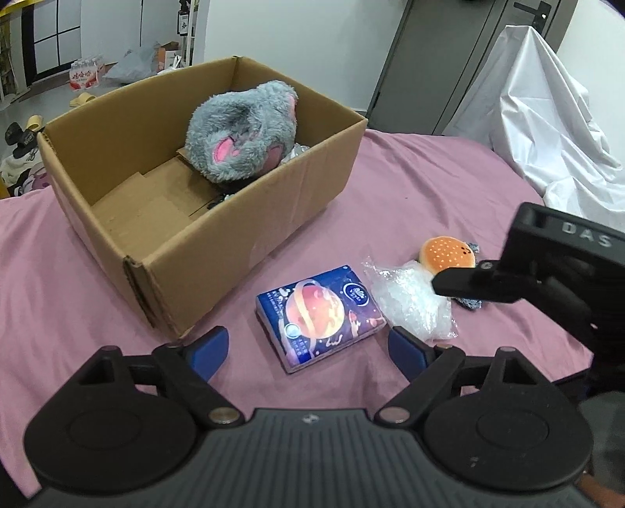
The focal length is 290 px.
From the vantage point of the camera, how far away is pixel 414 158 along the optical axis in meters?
0.347

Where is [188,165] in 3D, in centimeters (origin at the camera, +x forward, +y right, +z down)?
(24.1, -11.1, -8.8)

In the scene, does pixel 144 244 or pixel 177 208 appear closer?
pixel 144 244

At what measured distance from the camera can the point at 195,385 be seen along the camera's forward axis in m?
0.071

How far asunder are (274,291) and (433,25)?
135.5cm

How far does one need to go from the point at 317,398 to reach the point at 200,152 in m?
0.186

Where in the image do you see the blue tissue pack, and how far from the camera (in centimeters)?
[318,315], 16.8 centimeters

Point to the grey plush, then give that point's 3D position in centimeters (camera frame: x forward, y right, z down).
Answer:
(242,133), at (19.6, -4.9, -9.4)

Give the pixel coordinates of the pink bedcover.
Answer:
[410,188]

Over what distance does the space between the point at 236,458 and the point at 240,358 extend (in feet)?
0.394

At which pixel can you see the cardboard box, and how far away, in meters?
[219, 250], 0.130 meters

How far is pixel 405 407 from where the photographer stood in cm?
6.2

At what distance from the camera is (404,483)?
39mm

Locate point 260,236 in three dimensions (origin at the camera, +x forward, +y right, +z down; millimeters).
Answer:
(162, -27, -14)

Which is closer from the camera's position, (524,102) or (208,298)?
(208,298)

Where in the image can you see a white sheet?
[547, 117]

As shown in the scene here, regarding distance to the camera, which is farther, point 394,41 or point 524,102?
point 394,41

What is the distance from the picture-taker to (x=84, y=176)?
0.557 ft

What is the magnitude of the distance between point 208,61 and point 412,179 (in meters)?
0.987

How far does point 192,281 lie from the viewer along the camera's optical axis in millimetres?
123

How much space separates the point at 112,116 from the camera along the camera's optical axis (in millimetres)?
162

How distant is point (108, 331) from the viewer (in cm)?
14.8
